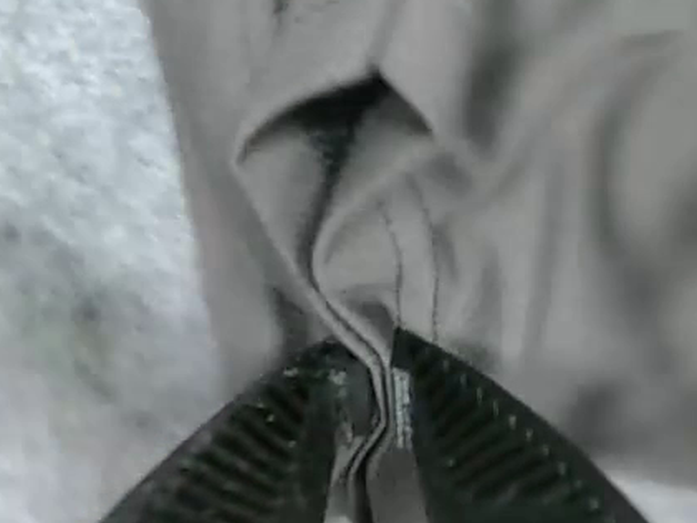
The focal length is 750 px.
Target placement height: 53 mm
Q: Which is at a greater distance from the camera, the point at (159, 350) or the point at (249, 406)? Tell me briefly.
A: Looks like the point at (159, 350).
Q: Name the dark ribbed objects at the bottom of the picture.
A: Gripper fingers
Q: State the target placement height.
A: 53 mm
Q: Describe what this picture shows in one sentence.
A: A black ribbed two-fingered gripper pinches a fold of grey fabric that lies on a pale, mottled surface.
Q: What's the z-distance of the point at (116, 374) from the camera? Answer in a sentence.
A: The depth is 14.2 cm.
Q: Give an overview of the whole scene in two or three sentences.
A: A piece of grey cloth with visible stitching covers most of the view, with wrinkles and folds across it. Two black ribbed gripper fingers come in from the bottom and squeeze a fold of the cloth between them. A pale, mottled surface is visible on the left.
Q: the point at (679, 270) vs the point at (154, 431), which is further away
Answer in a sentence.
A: The point at (154, 431) lies farther out.
